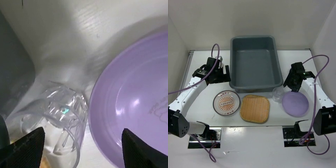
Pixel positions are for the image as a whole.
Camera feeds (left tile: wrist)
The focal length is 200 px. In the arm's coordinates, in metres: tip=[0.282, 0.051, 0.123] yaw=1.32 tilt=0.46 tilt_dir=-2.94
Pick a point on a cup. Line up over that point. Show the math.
Cup: at (57, 123)
Going straight down, the gripper lands at: (104, 85)
Offset right in the image: about -0.066 m
Offset up in the image: about -0.068 m
Image right, in the arm's axes = (cos(yaw), sin(yaw)) = (cos(1.32), sin(1.32)) = (0.248, 0.969)
Image up, in the arm's axes = (-sin(yaw), cos(yaw)) = (-0.969, 0.248)
Move = offset right * image right + offset up * image up = -0.066 * (0.248, 0.969) + (-0.068) * (-0.969, 0.248) = (0.050, -0.081) m
Target = tip + move = (0.282, 0.051) + (0.050, -0.081) = (0.332, -0.030) m
Length of the move = sqrt(0.050^2 + (-0.081)^2) = 0.095 m
Lined up before moving (within 0.02 m)? 0.095 >= 0.02, so no
